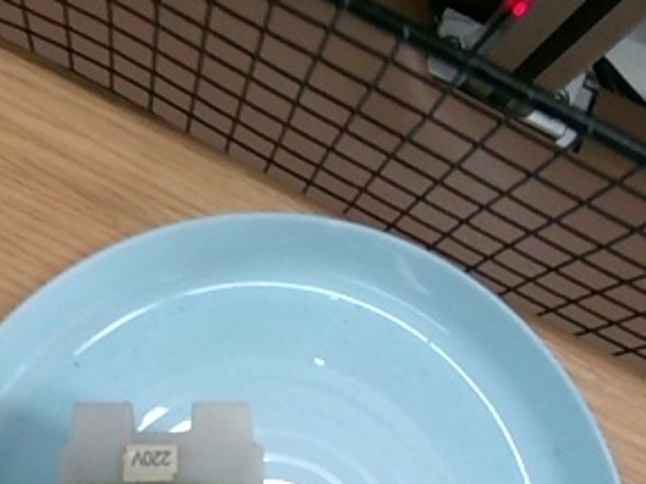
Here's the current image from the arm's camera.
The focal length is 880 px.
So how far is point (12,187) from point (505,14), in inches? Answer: 10.6 in
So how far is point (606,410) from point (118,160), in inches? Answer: 6.2 in
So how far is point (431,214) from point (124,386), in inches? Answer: 3.9 in
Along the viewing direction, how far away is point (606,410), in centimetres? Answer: 26.3 cm
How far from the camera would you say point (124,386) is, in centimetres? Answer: 22.8 cm
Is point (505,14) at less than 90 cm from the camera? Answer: yep
